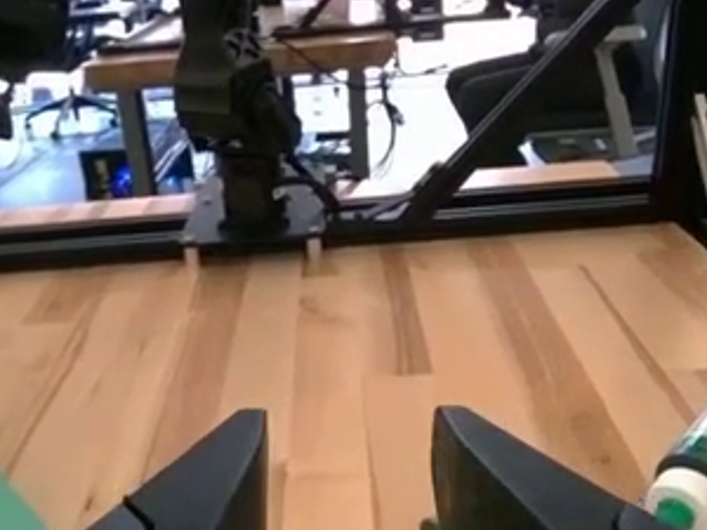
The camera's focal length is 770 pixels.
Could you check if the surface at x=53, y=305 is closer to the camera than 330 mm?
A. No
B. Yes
A.
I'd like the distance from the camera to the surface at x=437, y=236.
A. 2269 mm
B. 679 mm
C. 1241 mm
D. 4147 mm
B.
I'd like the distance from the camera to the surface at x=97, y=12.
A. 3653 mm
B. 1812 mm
A.
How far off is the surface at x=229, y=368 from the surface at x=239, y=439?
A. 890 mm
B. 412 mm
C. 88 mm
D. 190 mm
B.
